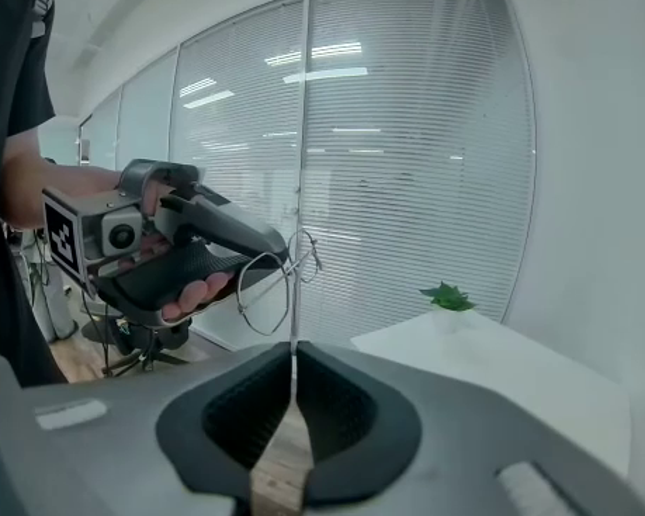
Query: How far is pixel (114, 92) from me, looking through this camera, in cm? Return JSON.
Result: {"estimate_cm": 138}
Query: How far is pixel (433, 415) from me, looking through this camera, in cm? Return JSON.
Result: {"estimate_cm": 5}
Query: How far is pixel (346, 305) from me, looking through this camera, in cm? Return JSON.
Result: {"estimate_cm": 108}
